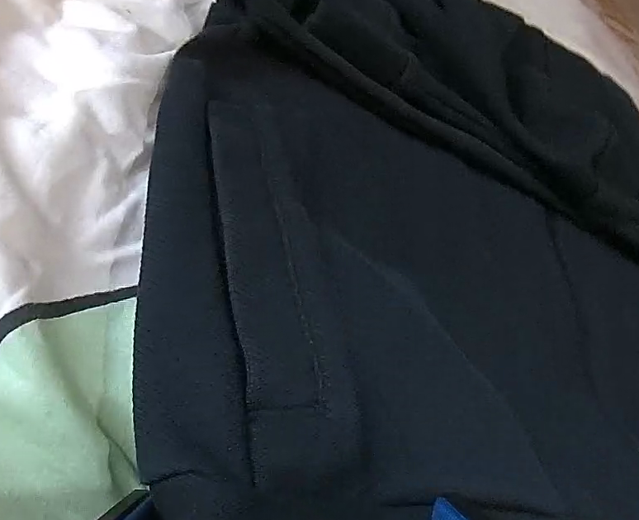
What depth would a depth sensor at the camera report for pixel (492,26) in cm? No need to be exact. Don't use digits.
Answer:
Thirty-seven centimetres.
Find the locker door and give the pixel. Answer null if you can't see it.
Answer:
null
